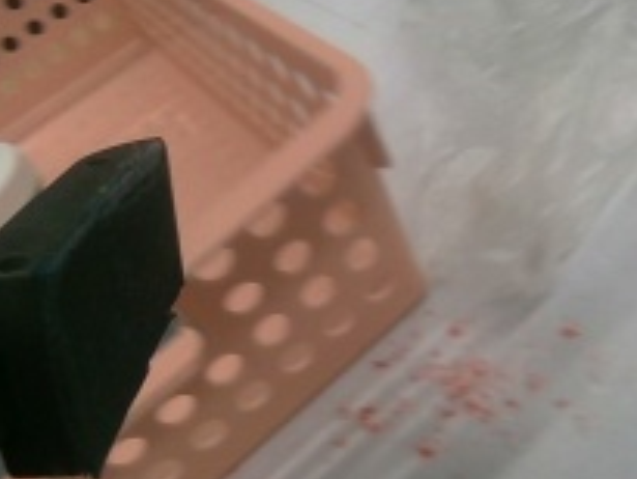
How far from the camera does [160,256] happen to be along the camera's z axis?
0.332 ft

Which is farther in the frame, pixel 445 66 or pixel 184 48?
pixel 184 48

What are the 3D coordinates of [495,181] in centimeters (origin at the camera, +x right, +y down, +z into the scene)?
(6.0, -2.0, 22.4)

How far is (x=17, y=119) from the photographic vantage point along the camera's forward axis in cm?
37.1

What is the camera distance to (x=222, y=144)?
0.966 feet

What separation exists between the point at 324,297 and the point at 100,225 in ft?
0.33

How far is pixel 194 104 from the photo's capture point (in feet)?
1.06

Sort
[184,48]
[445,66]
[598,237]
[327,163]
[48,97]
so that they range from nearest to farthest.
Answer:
[327,163] < [598,237] < [445,66] < [184,48] < [48,97]

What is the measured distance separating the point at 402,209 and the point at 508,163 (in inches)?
1.57

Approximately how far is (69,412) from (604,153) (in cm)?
18.8

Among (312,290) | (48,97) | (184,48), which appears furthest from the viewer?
(48,97)

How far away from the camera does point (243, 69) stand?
0.23m

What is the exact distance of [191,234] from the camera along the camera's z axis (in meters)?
0.14

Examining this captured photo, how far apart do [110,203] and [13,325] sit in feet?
0.07

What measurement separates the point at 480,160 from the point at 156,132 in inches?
6.31

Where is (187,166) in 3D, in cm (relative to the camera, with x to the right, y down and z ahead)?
(-5.5, -3.1, 29.5)

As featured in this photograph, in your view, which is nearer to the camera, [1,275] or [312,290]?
[1,275]

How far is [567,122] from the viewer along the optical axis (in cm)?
22.8

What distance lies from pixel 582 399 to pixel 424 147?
0.373ft

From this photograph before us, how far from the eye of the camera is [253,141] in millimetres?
282

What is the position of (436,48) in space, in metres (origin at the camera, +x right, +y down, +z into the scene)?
(0.051, -0.082, 0.283)

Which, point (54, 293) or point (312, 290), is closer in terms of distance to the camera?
point (54, 293)

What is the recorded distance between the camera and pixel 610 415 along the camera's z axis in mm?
163
